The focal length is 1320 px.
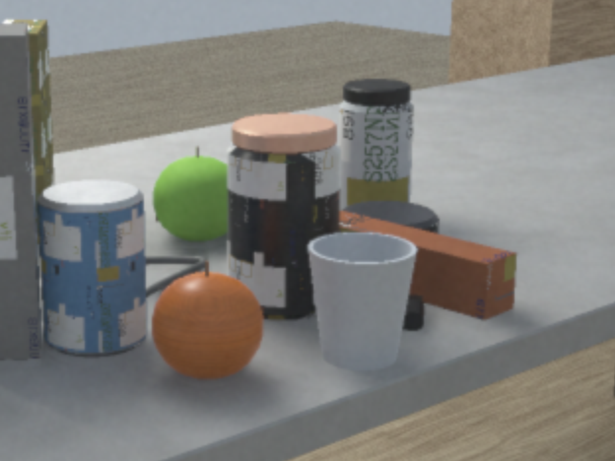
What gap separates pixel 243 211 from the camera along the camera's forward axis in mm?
964

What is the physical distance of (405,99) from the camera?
3.906 ft

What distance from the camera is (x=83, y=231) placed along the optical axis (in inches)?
34.37

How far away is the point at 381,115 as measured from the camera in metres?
1.180

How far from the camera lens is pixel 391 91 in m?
1.179

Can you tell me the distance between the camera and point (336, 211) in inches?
38.51

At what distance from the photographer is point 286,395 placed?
0.850 meters

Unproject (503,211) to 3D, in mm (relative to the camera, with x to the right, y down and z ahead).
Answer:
(183, -18, 1278)

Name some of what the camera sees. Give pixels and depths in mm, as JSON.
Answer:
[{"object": "jar", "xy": [375, 140], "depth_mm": 1187}, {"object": "can", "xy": [93, 266], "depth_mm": 881}, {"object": "cup", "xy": [361, 296], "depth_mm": 870}]

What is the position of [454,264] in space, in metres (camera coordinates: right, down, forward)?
(0.107, 0.026, 0.998)

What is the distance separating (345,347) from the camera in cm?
88.8

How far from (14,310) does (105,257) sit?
0.073 m
